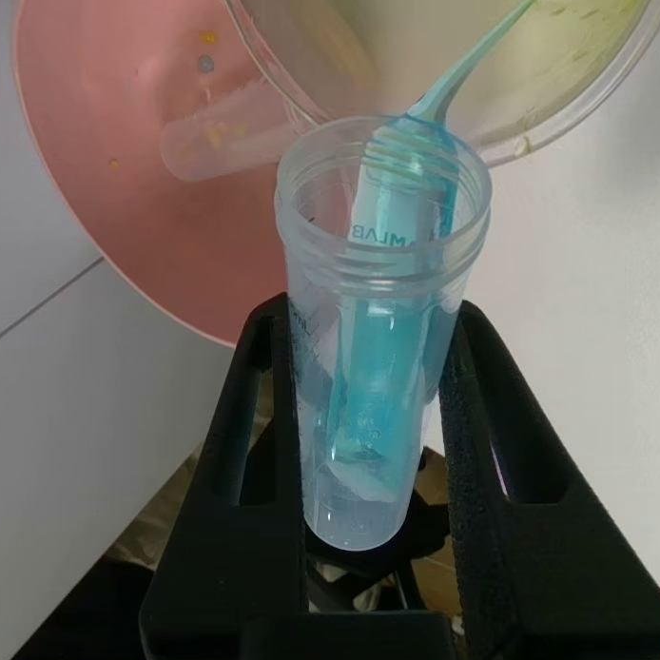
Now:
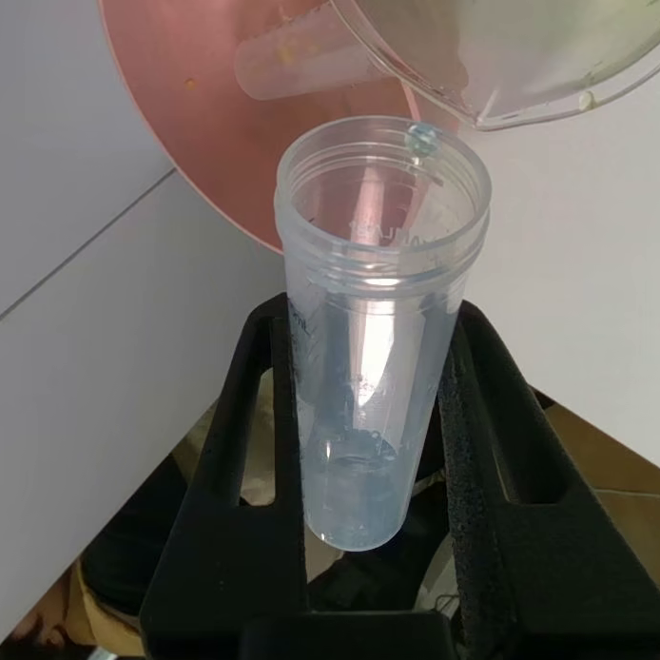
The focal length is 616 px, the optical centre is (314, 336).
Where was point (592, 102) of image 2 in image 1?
[528, 146]
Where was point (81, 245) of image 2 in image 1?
out of view
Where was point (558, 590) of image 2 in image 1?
on the gripper
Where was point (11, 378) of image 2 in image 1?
out of view
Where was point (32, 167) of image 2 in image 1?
out of view
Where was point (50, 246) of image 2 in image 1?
out of view
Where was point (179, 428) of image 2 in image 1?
[105, 537]
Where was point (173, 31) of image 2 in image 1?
[96, 112]
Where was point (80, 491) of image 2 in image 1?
out of view
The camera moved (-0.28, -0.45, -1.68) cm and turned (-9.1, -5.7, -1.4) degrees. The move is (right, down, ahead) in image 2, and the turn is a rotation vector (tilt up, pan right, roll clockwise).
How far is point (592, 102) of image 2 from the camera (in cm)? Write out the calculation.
In image 1: (528, 146)
Lens distortion: small
Corrected for the turn = (528, 146) rotated by (9.1, 5.7, 1.4) degrees = (623, 28)
Parallax in y = 28 - 102 = -74 px
Pixels from centre = 28 - 336 = -308 px
Depth = (focal length * move down - pixels from centre * move ahead) / parallax = (616 * (-0.45) - (-308) * (-1.68)) / (-74) = (-277.2 - 517.44) / (-74) = -794.64 / (-74) = 10.7 cm
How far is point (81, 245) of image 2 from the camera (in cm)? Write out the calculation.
In image 1: out of view, so can't triangulate
Depth ≈ 40.1 cm
